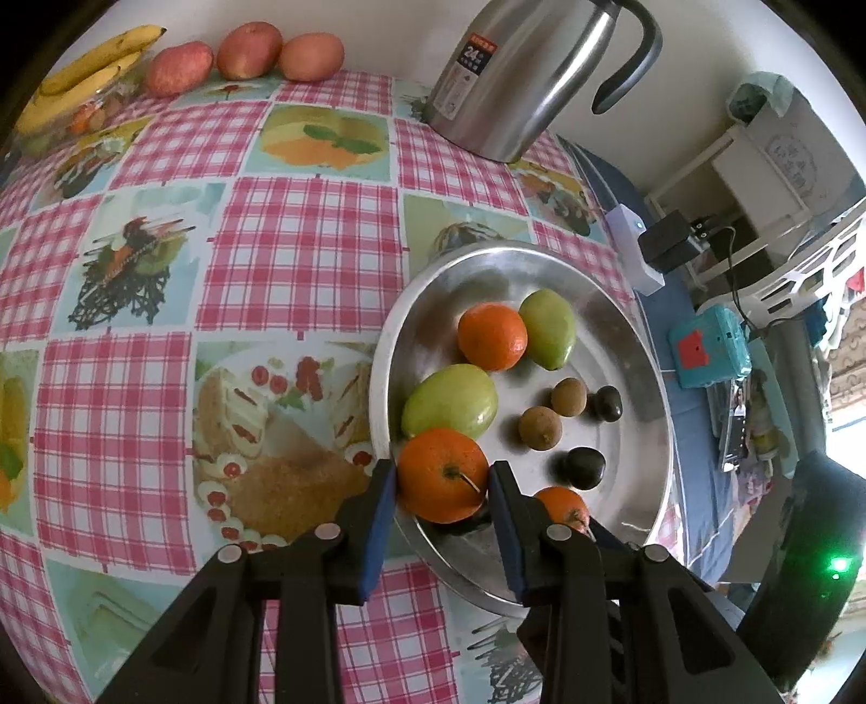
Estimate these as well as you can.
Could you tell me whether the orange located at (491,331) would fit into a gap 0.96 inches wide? no
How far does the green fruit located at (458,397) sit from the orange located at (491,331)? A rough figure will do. 2 inches
